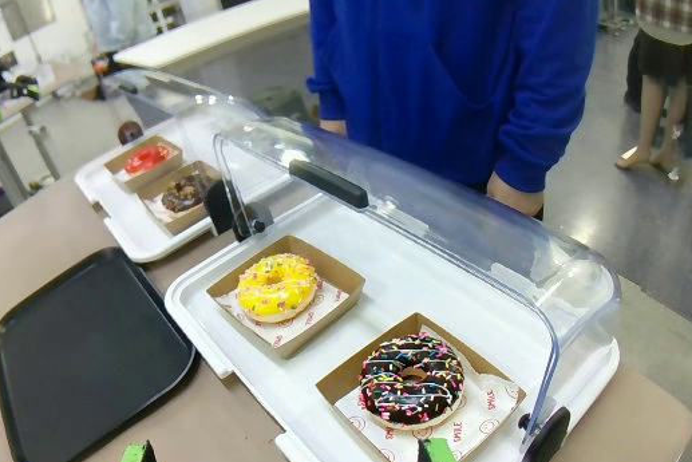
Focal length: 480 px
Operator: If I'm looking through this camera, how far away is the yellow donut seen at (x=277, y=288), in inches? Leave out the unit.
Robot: 21.3
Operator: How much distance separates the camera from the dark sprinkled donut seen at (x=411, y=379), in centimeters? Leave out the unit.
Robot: 42.2
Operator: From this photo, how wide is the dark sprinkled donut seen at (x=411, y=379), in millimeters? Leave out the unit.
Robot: 93
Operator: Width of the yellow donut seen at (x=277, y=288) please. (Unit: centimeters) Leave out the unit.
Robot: 9.1
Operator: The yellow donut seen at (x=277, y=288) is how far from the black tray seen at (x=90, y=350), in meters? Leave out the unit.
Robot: 0.270
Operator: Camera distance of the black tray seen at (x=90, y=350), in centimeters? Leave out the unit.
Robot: 58.7
